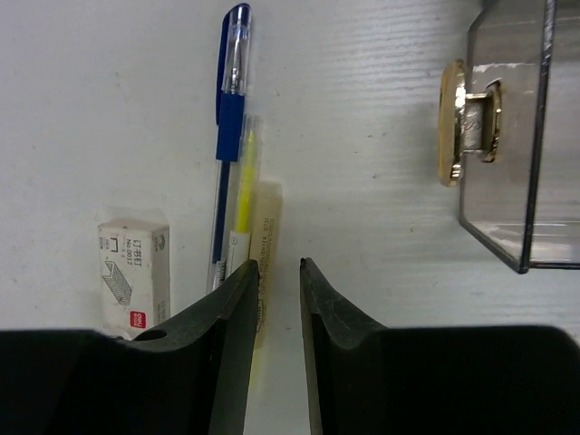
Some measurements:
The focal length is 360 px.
1. Were the small white box at [132, 273] exchanged with an item placed at the very middle of the picture, in which direction, right or left, would the small white box at [132, 273] be carried? Return JSON.
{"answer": "right"}
2. Which is safer from a crop that removes the top part of the photo, the blue pen at [231, 109] or the yellow pen at [246, 181]? Return JSON.
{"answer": "the yellow pen"}
